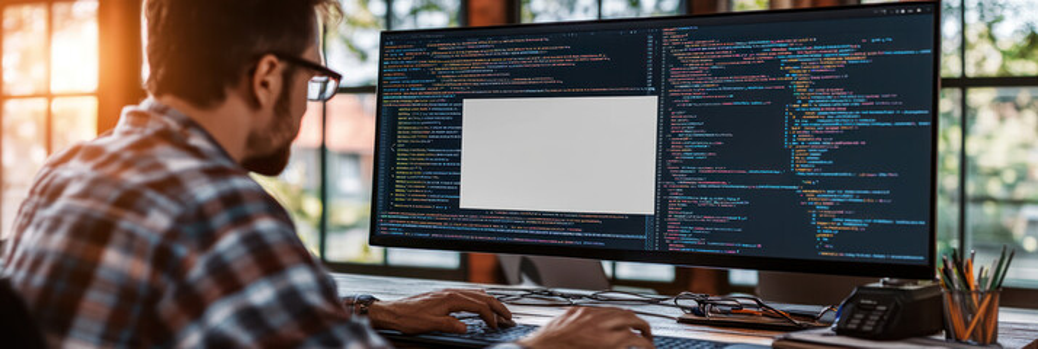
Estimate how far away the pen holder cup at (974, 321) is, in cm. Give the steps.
Opposite edges: (944, 318), (998, 318)
Real size ≈ 6.8 cm
Apparent size = 998 − 944 = 54 px
Focal length ≈ 860 px
Depth = focal length × real size ÷ apparent size = 860 × 6.8 ÷ 54 = 108.3 cm
